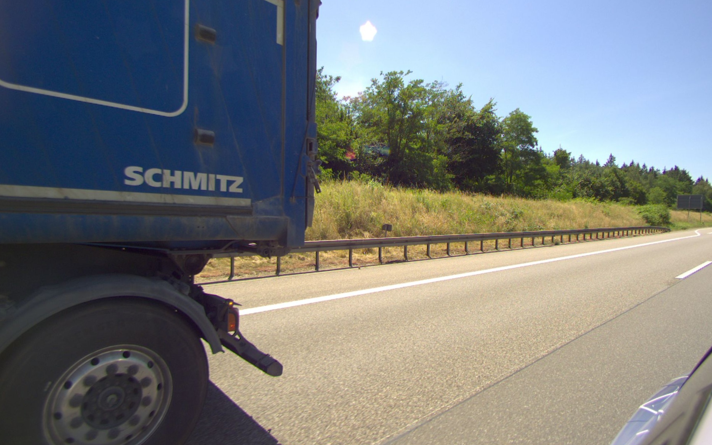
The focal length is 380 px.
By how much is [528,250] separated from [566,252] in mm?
1589

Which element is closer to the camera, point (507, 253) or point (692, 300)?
point (692, 300)

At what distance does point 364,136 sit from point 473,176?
4779 cm

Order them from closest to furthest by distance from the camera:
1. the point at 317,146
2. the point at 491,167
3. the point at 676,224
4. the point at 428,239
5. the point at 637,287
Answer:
the point at 637,287 < the point at 428,239 < the point at 317,146 < the point at 491,167 < the point at 676,224

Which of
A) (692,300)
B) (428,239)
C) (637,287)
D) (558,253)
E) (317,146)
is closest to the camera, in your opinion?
(692,300)

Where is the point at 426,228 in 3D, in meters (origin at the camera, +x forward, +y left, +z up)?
(17.35, -3.25, -0.24)

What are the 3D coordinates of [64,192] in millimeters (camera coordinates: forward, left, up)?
(1790, 1396, 140)

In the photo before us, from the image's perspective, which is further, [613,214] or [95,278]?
[613,214]

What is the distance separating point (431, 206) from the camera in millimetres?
20195

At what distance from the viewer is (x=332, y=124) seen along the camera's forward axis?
2.87m

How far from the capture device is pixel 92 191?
72.3 inches

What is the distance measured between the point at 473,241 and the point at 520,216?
847 cm

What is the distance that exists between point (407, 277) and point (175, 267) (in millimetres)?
7573

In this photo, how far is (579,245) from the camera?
20870 millimetres

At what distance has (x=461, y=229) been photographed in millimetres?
19202

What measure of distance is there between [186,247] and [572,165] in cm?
7864

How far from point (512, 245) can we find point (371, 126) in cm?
1800

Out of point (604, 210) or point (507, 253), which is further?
point (604, 210)

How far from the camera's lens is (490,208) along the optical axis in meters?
23.7

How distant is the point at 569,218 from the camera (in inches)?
1261

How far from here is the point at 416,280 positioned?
943 centimetres

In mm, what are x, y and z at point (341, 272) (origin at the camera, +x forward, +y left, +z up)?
(10560, 395, -1344)

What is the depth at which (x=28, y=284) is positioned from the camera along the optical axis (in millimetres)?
2125
